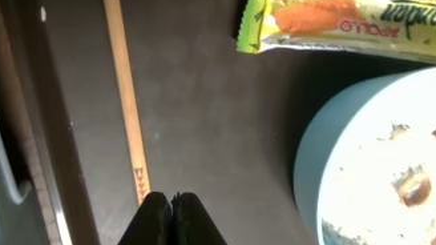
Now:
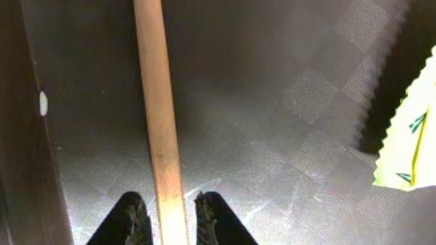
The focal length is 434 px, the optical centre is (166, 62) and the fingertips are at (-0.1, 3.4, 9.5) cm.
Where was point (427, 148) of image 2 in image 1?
[264, 29]
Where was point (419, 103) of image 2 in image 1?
[258, 2]
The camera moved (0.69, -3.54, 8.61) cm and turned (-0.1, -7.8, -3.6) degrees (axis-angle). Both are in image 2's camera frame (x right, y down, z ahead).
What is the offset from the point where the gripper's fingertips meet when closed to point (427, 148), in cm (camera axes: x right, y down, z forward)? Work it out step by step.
Match in image 1: (264, 29)
Lens distortion: small
Corrected for the turn = (264, 29) rotated by (0.1, 7.8, 3.6) degrees = (330, 35)
Disparity in y = 35 - 148 = -113 px
Pixels from centre = 35 - 62 = -27 px
Depth = (focal length · move down - pixels from centre · move ahead) / disparity = (434 · (-3.54) - (-27) · 8.61) / (-113) = (-1536.36 - (-232.47)) / (-113) = -1303.89 / (-113) = 11.5 cm
Right of the camera = (x - centre x) · depth / focal length = (427 - 166) · 11.5 / 434 = 6.9 cm
Down from the camera = (y - centre y) · depth / focal length = (148 - 62) · 11.5 / 434 = 2.3 cm
From the fingertips = (right, down, depth) - fingertips = (6.9, 2.3, 11.5) - (-0.1, 3.4, 9.5) = (7.0, -1.1, 2.0) cm
Between the fingers? no
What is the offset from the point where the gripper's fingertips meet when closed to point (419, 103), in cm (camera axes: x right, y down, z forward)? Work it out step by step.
Match in image 1: (258, 2)
Lens distortion: small
Corrected for the turn = (258, 2) rotated by (0.1, 7.8, 3.6) degrees = (326, 7)
Disparity in y = 7 - 103 = -96 px
Pixels from centre = 7 - 62 = -55 px
Depth = (focal length · move down - pixels from centre · move ahead) / disparity = (434 · (-3.54) - (-55) · 8.61) / (-96) = (-1536.36 - (-473.55)) / (-96) = -1062.81 / (-96) = 11.1 cm
Right of the camera = (x - centre x) · depth / focal length = (419 - 166) · 11.1 / 434 = 6.5 cm
Down from the camera = (y - centre y) · depth / focal length = (103 - 62) · 11.1 / 434 = 1.0 cm
From the fingertips = (right, down, depth) - fingertips = (6.5, 1.0, 11.1) - (-0.1, 3.4, 9.5) = (6.6, -2.4, 1.6) cm
Between the fingers? no
